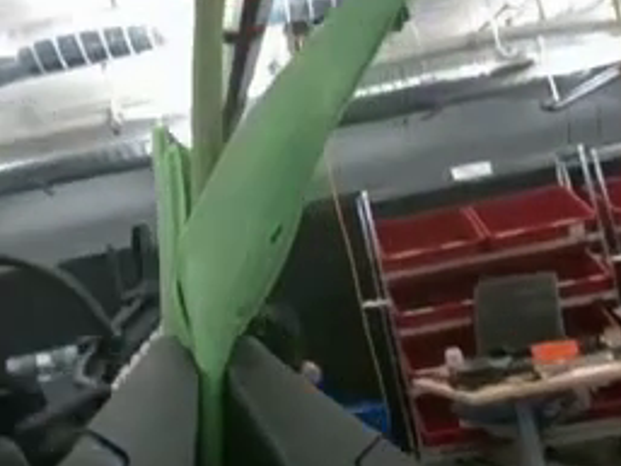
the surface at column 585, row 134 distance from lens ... 511.8 centimeters.
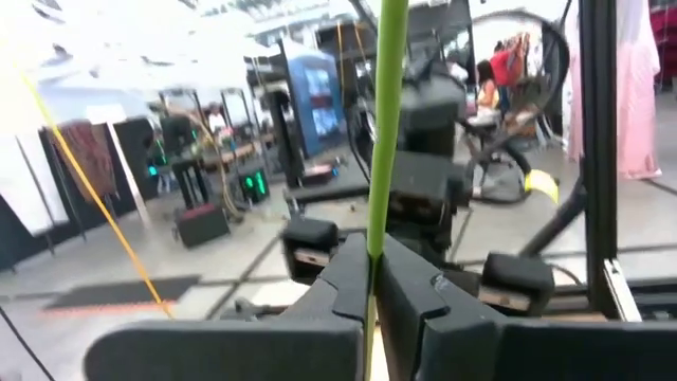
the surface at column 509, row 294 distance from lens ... 21.9 centimeters.
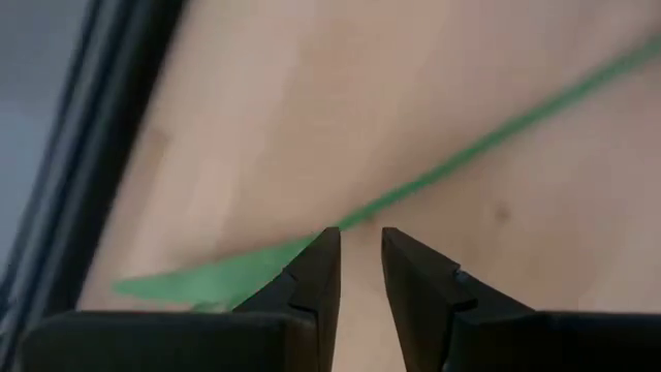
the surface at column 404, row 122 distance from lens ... 13.3 centimeters.
